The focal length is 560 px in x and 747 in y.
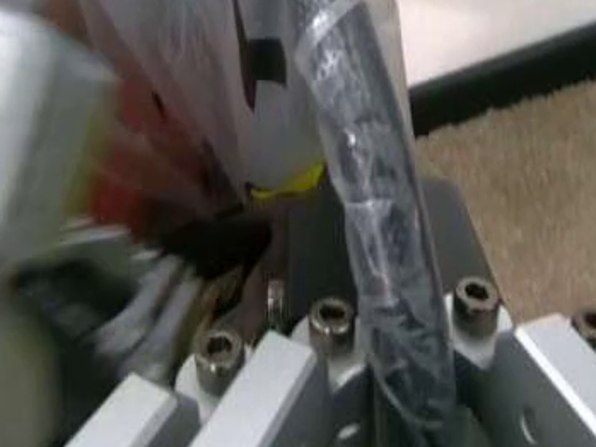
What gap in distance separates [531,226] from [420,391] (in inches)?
16.85

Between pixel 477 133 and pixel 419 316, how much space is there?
1.554 ft

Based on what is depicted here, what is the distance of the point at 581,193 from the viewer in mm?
473

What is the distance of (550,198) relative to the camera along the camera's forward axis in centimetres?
48.0

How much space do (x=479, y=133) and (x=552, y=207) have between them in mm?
88

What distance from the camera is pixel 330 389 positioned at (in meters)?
0.09

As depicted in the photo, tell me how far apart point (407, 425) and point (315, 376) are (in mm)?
17

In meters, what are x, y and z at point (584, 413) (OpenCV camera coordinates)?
(0.036, 0.018, 0.070)

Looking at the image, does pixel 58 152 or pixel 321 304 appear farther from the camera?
pixel 58 152

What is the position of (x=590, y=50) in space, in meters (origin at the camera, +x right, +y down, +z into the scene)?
(0.266, -0.118, 0.493)

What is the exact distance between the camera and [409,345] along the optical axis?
0.09 metres

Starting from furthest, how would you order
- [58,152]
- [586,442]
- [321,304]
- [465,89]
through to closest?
[465,89]
[58,152]
[321,304]
[586,442]

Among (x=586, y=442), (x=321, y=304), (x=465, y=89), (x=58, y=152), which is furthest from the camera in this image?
(x=465, y=89)

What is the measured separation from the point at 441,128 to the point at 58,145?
0.46 m

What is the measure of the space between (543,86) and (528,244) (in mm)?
125

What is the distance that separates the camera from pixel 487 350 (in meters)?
0.09

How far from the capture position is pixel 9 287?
4.95 inches

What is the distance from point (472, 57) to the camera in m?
0.49

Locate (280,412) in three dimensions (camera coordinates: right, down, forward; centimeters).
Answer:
(-0.2, 1.9, 7.5)

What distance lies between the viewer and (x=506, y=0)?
0.46 m

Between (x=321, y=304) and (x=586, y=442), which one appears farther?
(x=321, y=304)

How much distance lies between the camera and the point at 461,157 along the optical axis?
52.4 centimetres
